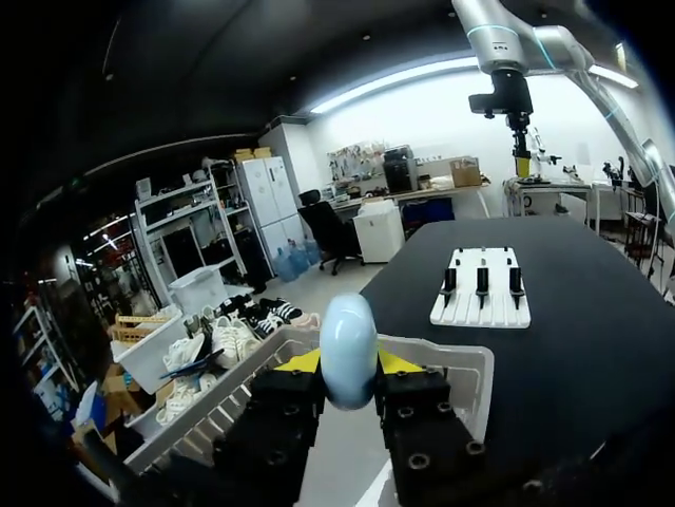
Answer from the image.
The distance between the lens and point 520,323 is 0.8 feet.
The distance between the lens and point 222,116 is 8.4 feet.
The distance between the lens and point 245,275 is 9.5 feet.
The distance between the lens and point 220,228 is 9.3 feet.
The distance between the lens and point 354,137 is 11.0 feet.
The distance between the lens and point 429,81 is 7.6 feet.
